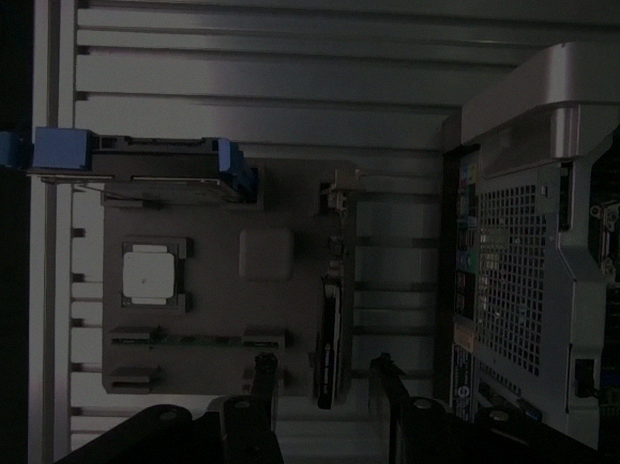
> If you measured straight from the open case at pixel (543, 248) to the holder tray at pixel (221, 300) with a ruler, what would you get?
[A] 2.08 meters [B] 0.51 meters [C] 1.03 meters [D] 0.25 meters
[D] 0.25 meters
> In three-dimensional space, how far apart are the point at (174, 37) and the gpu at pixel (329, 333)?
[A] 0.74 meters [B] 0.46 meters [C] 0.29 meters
[C] 0.29 meters
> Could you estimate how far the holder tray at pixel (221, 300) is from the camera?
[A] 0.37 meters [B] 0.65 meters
[A] 0.37 meters
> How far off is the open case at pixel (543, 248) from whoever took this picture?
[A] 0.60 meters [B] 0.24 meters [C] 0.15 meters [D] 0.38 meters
[B] 0.24 meters
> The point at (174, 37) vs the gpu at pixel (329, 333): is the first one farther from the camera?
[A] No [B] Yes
[B] Yes
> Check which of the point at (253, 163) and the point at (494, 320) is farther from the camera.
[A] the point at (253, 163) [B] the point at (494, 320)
[A] the point at (253, 163)
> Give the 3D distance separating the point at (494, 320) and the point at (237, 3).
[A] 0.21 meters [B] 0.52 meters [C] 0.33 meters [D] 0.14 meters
[C] 0.33 meters
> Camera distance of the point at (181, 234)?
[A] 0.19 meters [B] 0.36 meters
[B] 0.36 meters
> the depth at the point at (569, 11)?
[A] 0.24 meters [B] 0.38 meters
[B] 0.38 meters
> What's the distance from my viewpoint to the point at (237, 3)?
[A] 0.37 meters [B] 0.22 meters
[A] 0.37 meters
